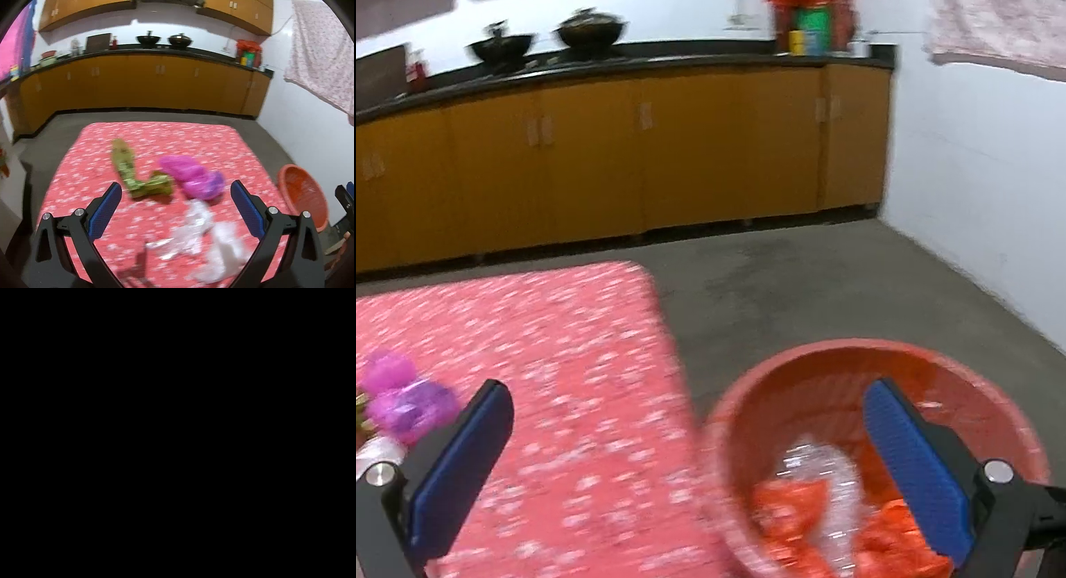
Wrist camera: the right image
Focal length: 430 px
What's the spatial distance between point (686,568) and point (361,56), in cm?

Around 257.0 cm, point to point.

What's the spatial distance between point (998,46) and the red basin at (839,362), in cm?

Around 136.9 cm, point to point.

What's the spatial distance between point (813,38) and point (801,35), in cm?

Around 5.9 cm, point to point.

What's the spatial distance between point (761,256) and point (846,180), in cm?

Around 58.5 cm, point to point.

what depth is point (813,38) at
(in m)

It's 1.691 m away.

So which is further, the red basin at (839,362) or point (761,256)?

Point (761,256) is more distant.

